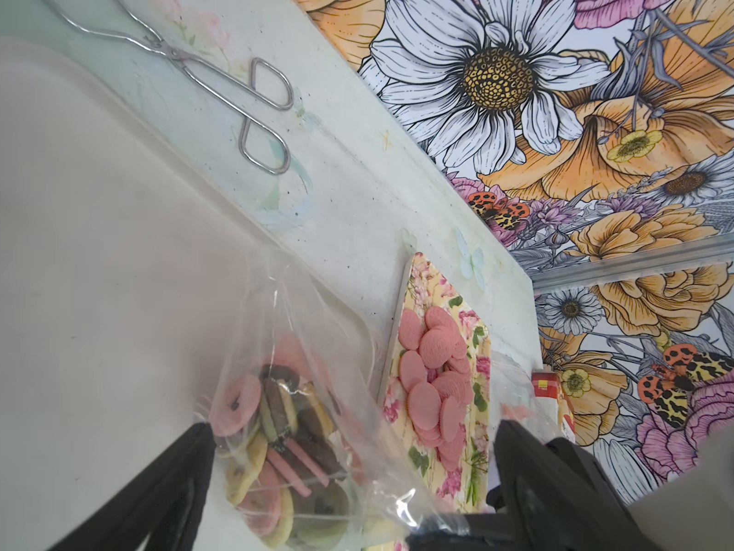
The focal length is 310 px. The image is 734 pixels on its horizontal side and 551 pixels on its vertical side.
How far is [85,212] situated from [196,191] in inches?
2.49

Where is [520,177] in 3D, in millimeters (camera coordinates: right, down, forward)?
(282, -171, 572)

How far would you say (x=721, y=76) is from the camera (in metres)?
0.404

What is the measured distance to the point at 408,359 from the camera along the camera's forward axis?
1.116 feet

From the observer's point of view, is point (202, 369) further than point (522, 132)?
No

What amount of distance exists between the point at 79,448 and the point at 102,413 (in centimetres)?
1.5

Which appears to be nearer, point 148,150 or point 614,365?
point 148,150

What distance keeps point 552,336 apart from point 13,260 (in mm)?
955

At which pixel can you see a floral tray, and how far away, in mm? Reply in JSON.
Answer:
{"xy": [475, 429], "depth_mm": 424}

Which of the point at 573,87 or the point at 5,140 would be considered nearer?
the point at 5,140

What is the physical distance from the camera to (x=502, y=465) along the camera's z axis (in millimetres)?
97

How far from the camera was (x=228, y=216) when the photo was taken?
0.739 feet

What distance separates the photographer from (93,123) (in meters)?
0.175

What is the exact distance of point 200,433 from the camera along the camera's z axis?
90mm

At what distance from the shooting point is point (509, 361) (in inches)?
22.25

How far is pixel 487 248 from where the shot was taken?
2.022 feet

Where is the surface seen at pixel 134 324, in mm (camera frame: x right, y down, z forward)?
(-131, 26, 170)

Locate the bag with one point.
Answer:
(309,382)

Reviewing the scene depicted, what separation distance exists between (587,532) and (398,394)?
267mm
